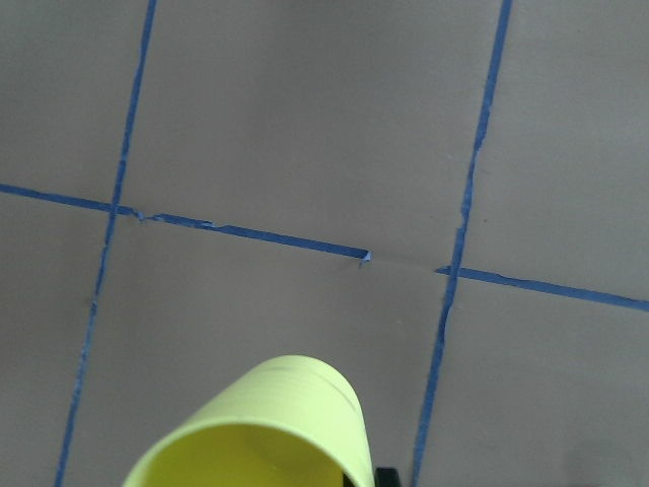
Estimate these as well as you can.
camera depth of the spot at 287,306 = 515 millimetres.
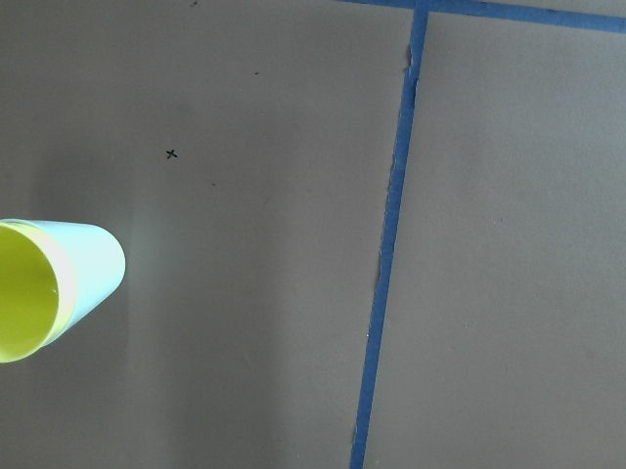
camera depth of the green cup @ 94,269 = 276 millimetres.
